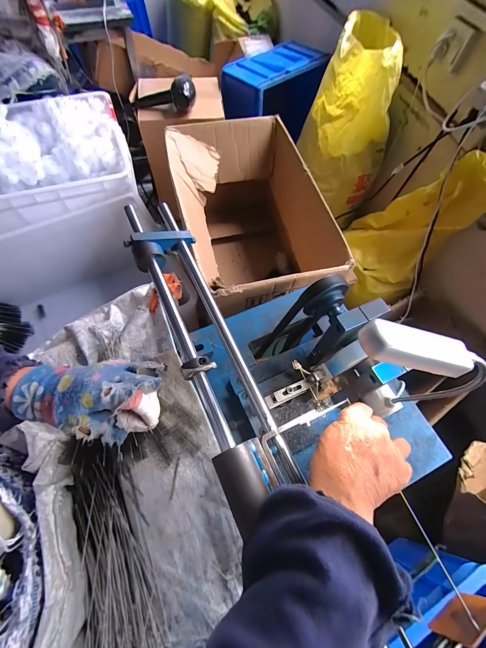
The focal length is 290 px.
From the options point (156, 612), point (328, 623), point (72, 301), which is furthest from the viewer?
point (72, 301)

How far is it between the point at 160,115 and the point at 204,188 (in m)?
0.496

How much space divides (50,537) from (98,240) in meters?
0.761

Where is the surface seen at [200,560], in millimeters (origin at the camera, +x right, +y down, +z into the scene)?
(-50, 273, 330)

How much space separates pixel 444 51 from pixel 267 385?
992 millimetres

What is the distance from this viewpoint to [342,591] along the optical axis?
18.3cm

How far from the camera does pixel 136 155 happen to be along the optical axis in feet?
4.622

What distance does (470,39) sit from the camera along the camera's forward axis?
2.349 feet

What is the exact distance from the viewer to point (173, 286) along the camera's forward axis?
0.466m

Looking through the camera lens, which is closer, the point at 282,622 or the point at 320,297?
the point at 282,622

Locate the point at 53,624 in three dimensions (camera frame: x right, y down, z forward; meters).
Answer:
(-0.175, 0.277, 0.264)

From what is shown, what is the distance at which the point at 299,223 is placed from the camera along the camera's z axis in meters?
0.746

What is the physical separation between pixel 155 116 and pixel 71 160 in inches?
16.37

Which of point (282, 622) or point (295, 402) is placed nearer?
point (282, 622)

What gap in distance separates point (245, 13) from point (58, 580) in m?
2.283

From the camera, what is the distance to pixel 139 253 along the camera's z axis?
37.0 centimetres

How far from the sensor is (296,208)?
753mm

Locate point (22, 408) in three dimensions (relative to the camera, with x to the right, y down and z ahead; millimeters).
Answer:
(-209, 80, 271)

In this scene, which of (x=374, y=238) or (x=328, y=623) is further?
(x=374, y=238)

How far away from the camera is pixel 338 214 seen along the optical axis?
110.3 cm

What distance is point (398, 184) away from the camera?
1.014 meters

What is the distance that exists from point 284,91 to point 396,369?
1.196 metres

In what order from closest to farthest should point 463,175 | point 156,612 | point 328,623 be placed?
1. point 328,623
2. point 156,612
3. point 463,175
